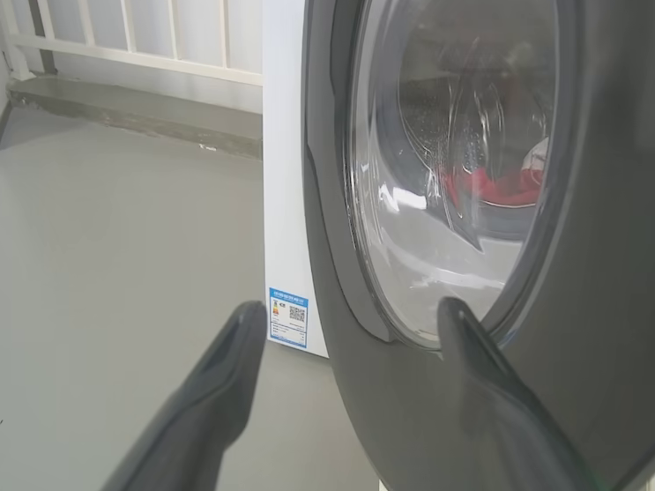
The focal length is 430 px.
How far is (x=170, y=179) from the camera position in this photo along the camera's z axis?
1265 millimetres

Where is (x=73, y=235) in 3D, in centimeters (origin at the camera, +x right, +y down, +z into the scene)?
(-58.1, -2.0, 100.7)

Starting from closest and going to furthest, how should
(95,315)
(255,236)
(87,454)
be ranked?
(87,454) < (95,315) < (255,236)

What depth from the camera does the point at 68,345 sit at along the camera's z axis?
0.736 metres

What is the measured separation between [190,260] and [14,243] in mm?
390

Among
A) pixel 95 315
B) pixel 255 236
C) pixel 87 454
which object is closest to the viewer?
pixel 87 454

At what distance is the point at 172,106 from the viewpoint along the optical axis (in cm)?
124.8

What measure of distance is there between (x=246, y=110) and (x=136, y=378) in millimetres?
821

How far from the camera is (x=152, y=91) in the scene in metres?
1.295

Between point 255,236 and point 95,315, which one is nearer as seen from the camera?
point 95,315

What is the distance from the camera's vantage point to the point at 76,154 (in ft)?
4.476

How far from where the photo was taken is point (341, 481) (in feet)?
1.825

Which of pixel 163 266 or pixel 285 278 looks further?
pixel 163 266

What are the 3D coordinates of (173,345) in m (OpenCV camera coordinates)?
(-0.268, 0.176, 0.751)

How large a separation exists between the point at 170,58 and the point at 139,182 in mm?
344

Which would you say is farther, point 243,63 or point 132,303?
point 243,63

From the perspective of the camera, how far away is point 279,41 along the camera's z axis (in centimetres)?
49.9

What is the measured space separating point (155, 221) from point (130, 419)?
0.580 m

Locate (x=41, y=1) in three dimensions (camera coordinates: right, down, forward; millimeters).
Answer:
(-767, -658, 1196)

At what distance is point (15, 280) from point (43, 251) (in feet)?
0.335

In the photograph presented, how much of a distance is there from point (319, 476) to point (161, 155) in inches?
44.51

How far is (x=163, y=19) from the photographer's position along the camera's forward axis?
113.7cm

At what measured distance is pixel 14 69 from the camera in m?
1.301
